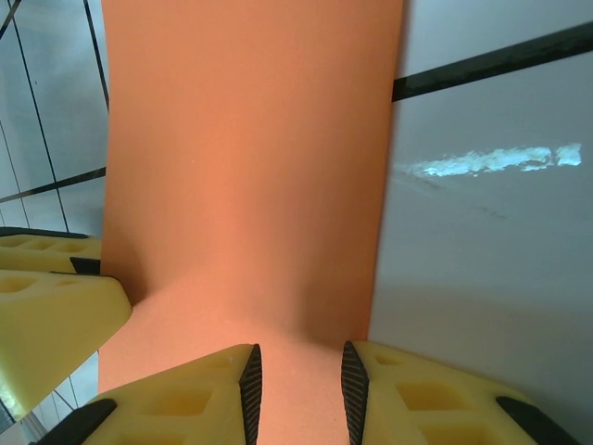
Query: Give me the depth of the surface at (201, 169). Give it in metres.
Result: Roughly 0.111 metres.
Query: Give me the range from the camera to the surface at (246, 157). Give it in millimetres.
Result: Roughly 98 millimetres.
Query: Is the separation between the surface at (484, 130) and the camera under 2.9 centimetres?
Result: No.
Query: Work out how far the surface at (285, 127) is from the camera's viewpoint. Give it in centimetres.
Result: Roughly 8.8 centimetres.
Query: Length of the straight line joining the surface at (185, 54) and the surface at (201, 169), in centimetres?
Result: Roughly 3.3 centimetres.
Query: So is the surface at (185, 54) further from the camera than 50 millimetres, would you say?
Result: Yes.
